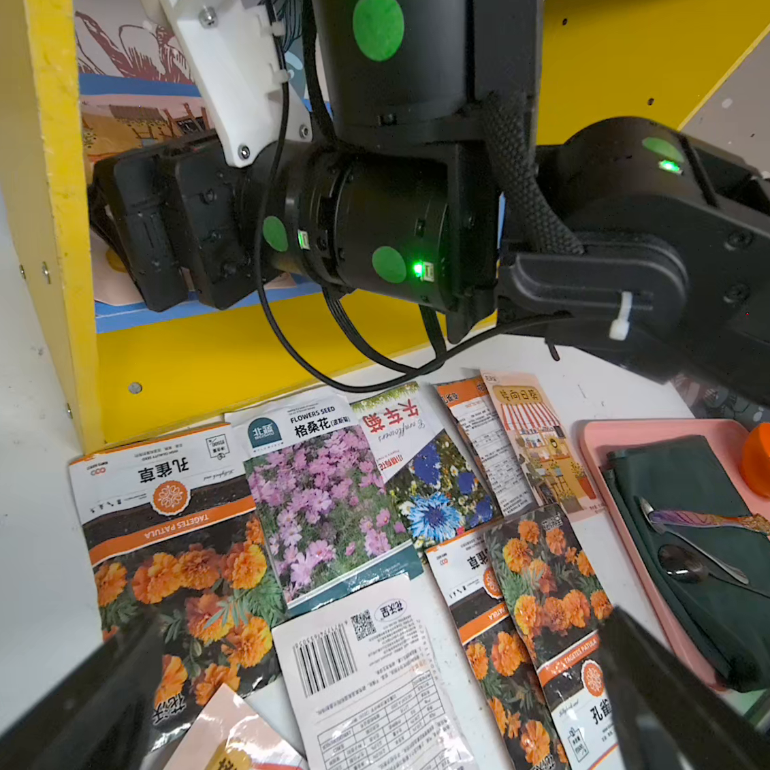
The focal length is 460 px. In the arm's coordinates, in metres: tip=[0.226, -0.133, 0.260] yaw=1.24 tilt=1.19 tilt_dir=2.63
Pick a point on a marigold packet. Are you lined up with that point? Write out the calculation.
Marigold packet: at (165, 504)
Going straight down, the gripper lands at: (211, 718)
Gap right in the picture ≈ -0.056 m
Gap up in the picture ≈ 0.114 m
Picture right, in the arm's axes = (cos(yaw), sin(yaw)) = (cos(1.24), sin(1.24)) = (0.325, 0.946)
Picture up, in the arm's axes = (-sin(yaw), cos(yaw)) = (-0.946, 0.325)
Move = gap right × picture right + gap up × picture up = -0.056 × (0.325, 0.946) + 0.114 × (-0.946, 0.325) = (-0.126, -0.016) m
Target = tip + move = (0.226, -0.133) + (-0.126, -0.016) = (0.100, -0.149) m
Distance to move = √((-0.126)² + (-0.016)²) = 0.127 m
Lined up (within 0.02 m)? 0.127 ≥ 0.02, so no
